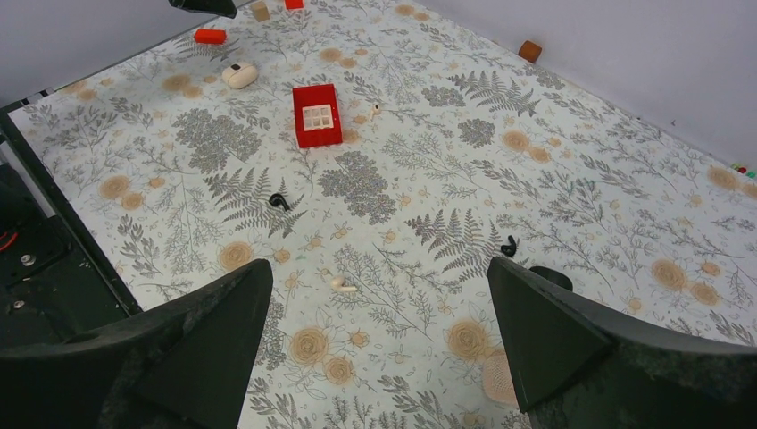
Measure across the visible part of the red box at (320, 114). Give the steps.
Physical size ≈ 6.5 cm
Edges: (295, 118), (337, 113)
Size in pixels = sqrt((337 - 295)^2 + (118 - 113)^2) = 42 px
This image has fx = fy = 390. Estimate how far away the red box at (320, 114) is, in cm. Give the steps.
Depth = focal length * physical size / size in pixels = 390 * 6.5 / 42 = 60.4 cm
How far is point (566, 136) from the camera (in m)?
0.586
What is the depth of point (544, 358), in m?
0.100
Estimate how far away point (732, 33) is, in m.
0.486
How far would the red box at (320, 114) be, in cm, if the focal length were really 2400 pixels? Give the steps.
Depth = focal length * physical size / size in pixels = 2400 * 6.5 / 42 = 371.4 cm
